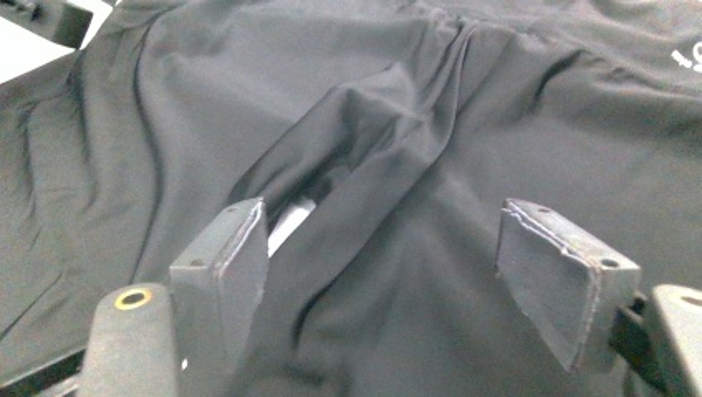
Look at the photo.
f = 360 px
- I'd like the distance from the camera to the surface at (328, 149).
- around 16.6 cm
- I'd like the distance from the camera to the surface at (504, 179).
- around 16.8 cm
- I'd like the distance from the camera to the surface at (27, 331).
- around 13.3 cm
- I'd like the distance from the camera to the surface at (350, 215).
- around 15.7 cm
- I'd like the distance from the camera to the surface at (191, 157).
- around 17.9 cm
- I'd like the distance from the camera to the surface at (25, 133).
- around 19.1 cm
